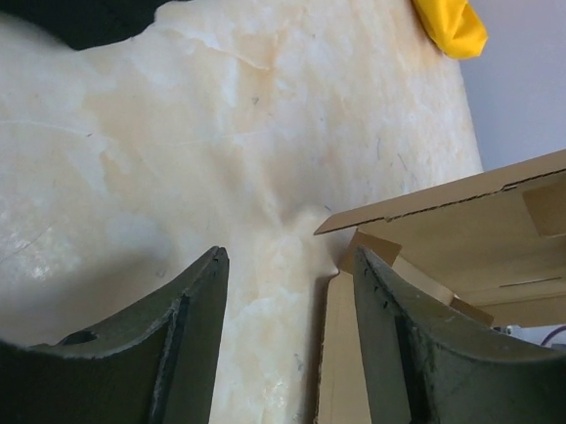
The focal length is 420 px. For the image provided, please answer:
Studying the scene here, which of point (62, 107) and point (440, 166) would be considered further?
point (440, 166)

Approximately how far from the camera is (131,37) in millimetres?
152

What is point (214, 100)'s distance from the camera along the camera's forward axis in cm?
18.5

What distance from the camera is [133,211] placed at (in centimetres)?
14.6

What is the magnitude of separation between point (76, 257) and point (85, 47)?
0.212 feet

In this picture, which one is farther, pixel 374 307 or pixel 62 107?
pixel 62 107

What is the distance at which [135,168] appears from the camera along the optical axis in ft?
0.49

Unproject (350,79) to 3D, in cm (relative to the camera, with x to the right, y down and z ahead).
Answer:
(4.9, -9.7, 30.6)

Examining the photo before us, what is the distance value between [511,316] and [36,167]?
38.4 centimetres

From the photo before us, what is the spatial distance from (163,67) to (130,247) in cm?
7.1

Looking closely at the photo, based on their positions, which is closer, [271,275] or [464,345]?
[464,345]

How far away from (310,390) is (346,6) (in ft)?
0.88

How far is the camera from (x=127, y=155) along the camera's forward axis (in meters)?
0.15

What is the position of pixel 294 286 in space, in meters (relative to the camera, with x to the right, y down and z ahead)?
(0.006, 0.039, 0.220)

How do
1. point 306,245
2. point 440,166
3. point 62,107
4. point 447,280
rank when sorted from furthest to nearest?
1. point 440,166
2. point 447,280
3. point 306,245
4. point 62,107

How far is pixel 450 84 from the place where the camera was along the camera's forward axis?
0.58m

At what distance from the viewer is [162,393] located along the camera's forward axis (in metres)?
0.08

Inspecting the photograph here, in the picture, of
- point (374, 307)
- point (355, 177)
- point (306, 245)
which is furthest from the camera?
point (355, 177)

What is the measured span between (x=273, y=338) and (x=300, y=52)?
0.539ft

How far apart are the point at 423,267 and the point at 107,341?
0.26 metres

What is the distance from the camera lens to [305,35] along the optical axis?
0.845ft

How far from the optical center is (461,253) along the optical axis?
0.27 meters

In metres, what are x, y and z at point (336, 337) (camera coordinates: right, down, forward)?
(0.029, 0.067, 0.227)
